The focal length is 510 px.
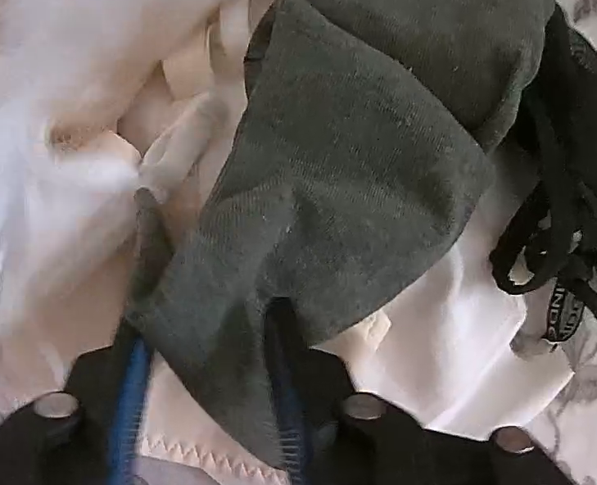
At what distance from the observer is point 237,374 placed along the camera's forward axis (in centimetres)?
13.3

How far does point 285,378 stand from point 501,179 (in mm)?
136

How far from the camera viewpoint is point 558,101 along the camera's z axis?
167mm

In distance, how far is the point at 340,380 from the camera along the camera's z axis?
0.095 meters

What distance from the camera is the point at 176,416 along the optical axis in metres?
0.198

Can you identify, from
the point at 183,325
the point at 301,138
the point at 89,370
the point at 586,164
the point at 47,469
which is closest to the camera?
the point at 47,469

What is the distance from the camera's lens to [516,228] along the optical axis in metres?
0.179

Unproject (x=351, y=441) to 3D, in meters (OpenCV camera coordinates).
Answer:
(0.010, 0.034, 0.081)

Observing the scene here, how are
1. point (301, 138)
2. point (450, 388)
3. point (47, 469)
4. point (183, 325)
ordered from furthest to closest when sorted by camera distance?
point (450, 388) → point (301, 138) → point (183, 325) → point (47, 469)

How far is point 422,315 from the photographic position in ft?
0.595

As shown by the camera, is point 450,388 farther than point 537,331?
No

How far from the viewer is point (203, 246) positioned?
123mm

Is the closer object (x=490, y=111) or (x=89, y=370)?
(x=89, y=370)

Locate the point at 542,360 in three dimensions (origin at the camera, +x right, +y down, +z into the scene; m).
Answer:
(0.116, 0.058, 0.213)

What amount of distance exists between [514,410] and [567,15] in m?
0.206

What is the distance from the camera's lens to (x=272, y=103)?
0.459 feet

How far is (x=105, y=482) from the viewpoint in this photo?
6.7cm

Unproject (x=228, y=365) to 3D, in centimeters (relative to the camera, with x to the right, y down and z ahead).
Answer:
(-1.8, 3.3, 13.1)

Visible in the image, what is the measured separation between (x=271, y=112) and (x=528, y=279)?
0.388ft

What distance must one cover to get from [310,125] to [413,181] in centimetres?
3.5

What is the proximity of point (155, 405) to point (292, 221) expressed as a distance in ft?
0.366

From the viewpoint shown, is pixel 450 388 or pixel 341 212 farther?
pixel 450 388
